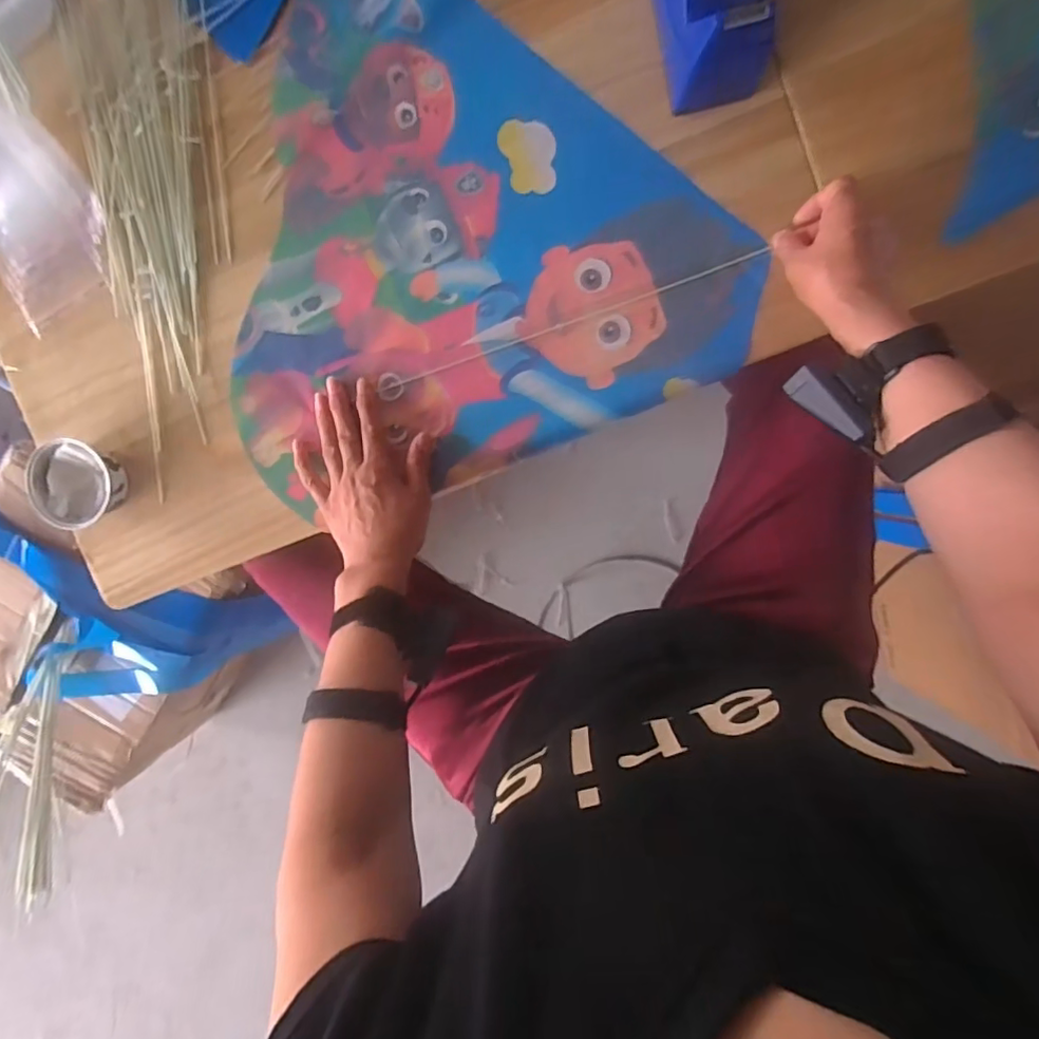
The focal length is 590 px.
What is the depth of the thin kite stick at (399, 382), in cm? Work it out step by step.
Endpoints: (381, 390), (767, 250)
Real size ≈ 38.8 cm
Apparent size = √((767 − 381)² + (390 − 250)²) = 411 px
Distance = focal length × real size / apparent size = 590 × 38.8 / 411 = 55.7 cm
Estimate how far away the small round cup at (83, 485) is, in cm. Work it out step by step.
Endpoints: (25, 485), (128, 485)
Real size ≈ 9.9 cm
Apparent size = 128 − 25 = 103 px
Distance = focal length × real size / apparent size = 590 × 9.9 / 103 = 56.7 cm
